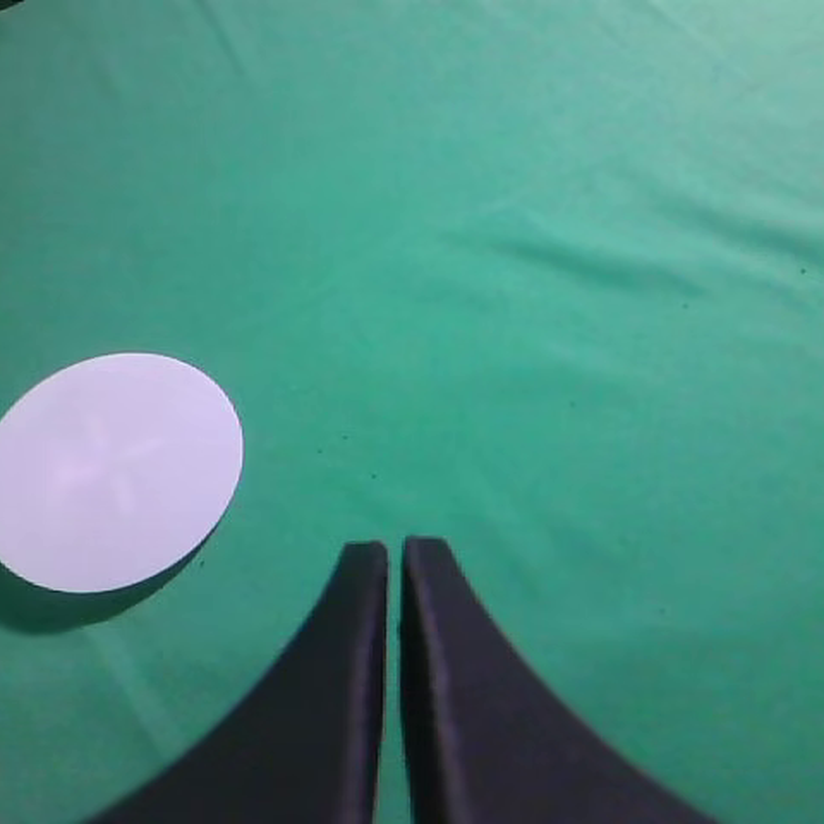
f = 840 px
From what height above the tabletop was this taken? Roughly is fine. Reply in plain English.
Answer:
It's 322 mm up.
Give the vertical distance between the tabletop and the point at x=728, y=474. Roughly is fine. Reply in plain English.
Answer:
It's 0 mm up.
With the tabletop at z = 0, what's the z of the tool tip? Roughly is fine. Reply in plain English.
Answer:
The drop is 204 mm.
